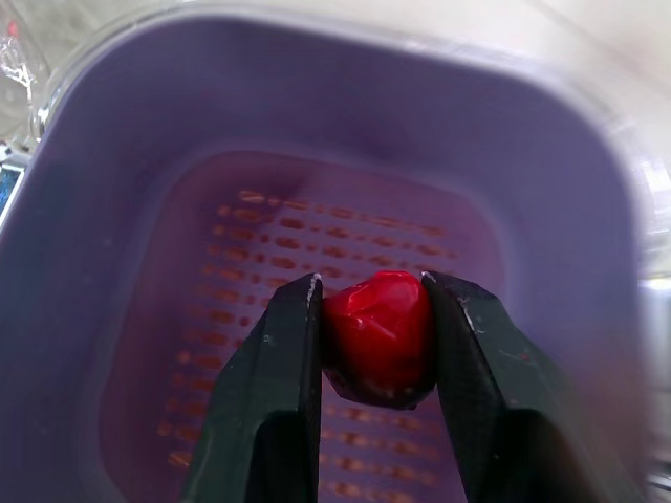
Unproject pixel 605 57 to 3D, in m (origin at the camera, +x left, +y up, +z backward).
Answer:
(-0.128, 0.092, -0.194)

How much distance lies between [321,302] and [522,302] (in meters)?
0.091

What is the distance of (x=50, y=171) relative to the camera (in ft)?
0.331

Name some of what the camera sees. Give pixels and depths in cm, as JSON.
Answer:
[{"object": "single glossy red cherry", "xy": [377, 333], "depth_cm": 7.9}, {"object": "purple plastic colander", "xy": [135, 262], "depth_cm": 14.8}]

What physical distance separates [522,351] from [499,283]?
98 mm

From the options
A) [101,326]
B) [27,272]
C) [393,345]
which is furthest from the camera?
[101,326]

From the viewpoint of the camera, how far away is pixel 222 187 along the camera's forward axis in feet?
0.523

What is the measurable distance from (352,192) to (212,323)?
0.072 metres

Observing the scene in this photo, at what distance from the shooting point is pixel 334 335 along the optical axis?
0.271ft

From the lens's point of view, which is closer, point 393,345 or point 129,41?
point 393,345

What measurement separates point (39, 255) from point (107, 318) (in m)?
0.042

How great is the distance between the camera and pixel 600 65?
0.628 ft

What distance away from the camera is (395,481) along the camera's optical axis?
12.0 centimetres

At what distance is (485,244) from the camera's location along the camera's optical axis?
160 millimetres

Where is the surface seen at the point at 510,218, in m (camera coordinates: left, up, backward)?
(-0.067, 0.013, -0.158)

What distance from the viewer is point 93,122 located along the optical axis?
108 millimetres

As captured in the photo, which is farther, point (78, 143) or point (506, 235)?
point (506, 235)

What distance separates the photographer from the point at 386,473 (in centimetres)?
12.1
